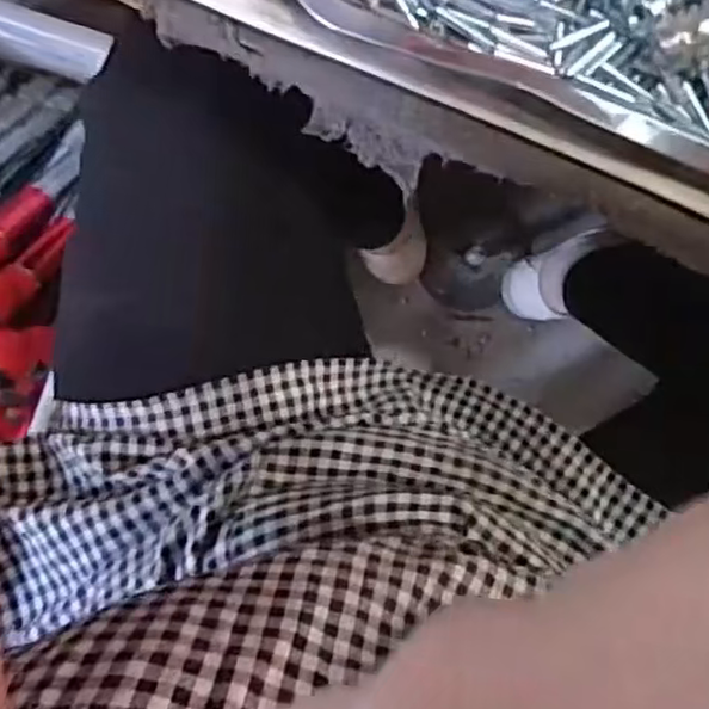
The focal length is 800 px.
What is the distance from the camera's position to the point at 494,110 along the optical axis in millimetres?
324

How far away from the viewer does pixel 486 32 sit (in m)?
0.31

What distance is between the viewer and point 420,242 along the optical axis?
882 mm

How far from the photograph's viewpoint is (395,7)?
12.40 inches

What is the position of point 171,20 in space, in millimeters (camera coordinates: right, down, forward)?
(-73, -141, 332)

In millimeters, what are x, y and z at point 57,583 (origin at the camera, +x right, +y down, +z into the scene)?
(-158, 121, 475)

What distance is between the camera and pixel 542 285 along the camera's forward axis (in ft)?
2.73

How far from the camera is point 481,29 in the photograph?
311mm

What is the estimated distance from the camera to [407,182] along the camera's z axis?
1.210ft

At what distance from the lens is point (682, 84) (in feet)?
1.00

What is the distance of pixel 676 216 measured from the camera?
32.7 centimetres

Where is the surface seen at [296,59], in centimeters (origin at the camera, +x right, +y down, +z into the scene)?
(-2.2, -12.7, 33.3)
